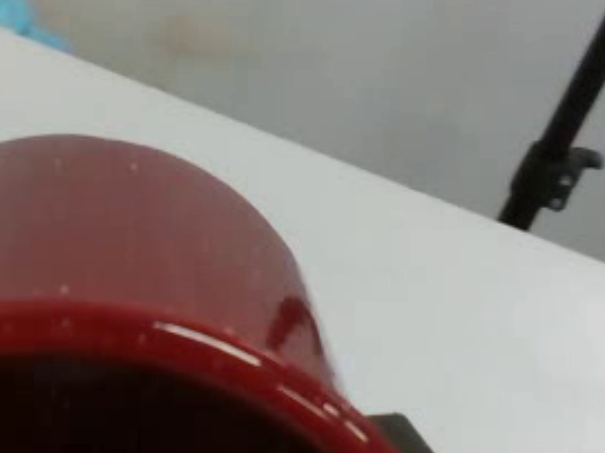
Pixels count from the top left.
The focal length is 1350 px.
Going straight from the surface at (378, 54) to the surface at (541, 418) covers 584 mm.
Of the surface at (590, 246) and the surface at (260, 168), the one nearer the lens is the surface at (260, 168).
The distance of the surface at (121, 3) from the surface at (590, 246) is about 445 mm.
